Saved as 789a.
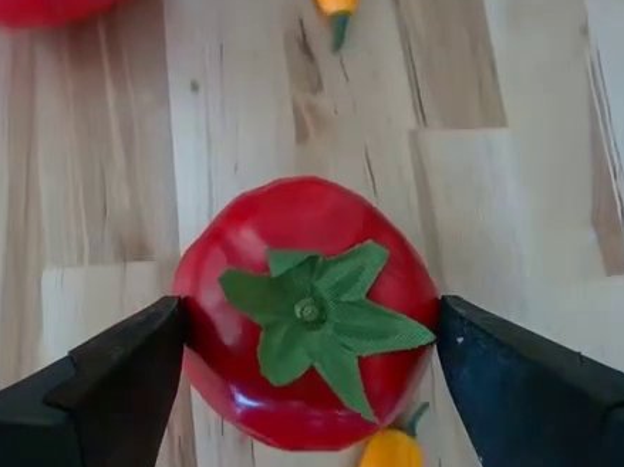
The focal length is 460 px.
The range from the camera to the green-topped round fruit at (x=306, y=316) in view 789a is 9.4 centimetres.
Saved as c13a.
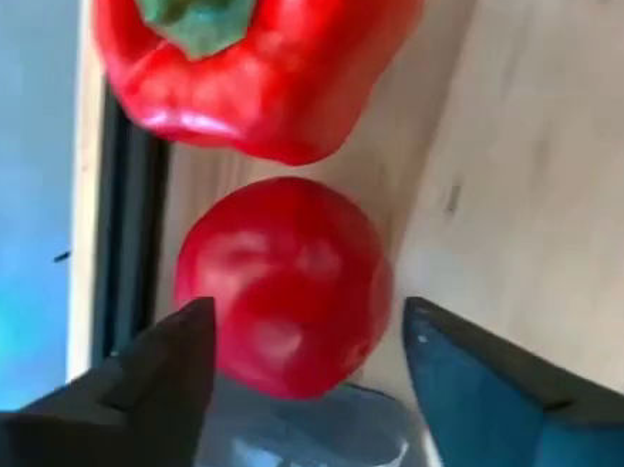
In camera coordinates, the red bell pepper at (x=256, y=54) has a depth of 9.1 centimetres.
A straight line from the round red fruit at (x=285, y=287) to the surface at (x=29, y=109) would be 128.9 centimetres long.
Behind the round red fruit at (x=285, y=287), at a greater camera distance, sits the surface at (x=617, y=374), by 4.7 centimetres.
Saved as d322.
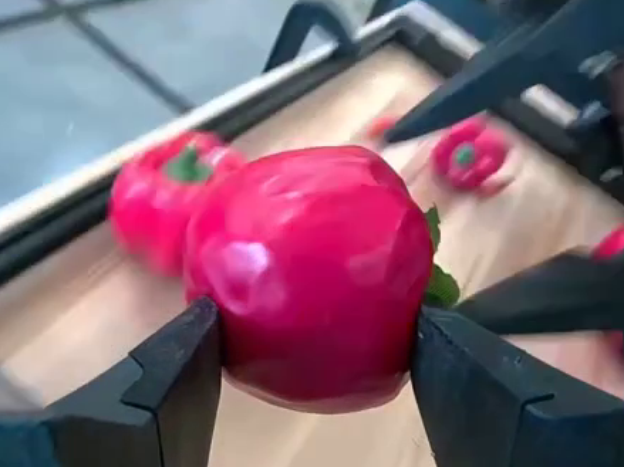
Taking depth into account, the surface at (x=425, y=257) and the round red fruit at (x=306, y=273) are 2.8 centimetres apart.
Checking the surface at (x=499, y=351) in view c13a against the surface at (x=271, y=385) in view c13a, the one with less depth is the surface at (x=499, y=351) in view c13a.
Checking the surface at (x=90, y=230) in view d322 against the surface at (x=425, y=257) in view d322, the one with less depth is the surface at (x=425, y=257) in view d322.
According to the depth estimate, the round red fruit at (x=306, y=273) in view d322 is 9.0 centimetres from the camera.
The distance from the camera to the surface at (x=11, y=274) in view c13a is 131.5 centimetres.
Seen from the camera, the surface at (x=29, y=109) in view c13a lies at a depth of 113.2 centimetres.
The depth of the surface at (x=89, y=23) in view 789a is 14.7 centimetres.
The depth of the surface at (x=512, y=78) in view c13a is 14.6 centimetres.
